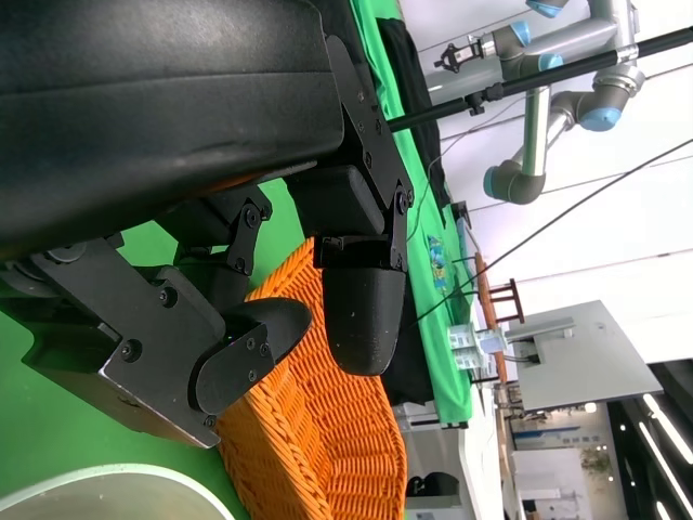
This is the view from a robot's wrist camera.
1. Find the distance between the surface at (495, 270) and the surface at (638, 441). In feet, please. A rough figure will do. Digits only.
13
2. Depth-wise, which is further back, the surface at (495, 270) or the surface at (638, 441)?
surface at (638, 441)
3. I'd like the distance from the camera to the surface at (491, 459). In feet, please. A rough figure will do. Digits only.
5
